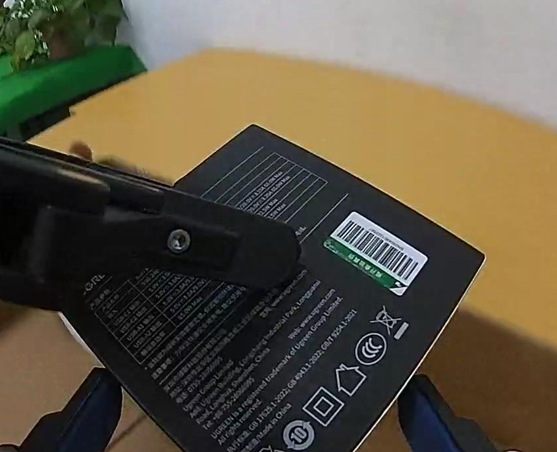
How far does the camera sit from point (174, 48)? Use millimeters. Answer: 1027 mm
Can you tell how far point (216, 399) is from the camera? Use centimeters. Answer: 11.6 cm
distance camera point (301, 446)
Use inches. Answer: 4.2 in
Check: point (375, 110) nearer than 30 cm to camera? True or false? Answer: false
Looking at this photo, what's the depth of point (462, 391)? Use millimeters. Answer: 219 mm
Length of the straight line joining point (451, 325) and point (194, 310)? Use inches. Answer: 5.9 in
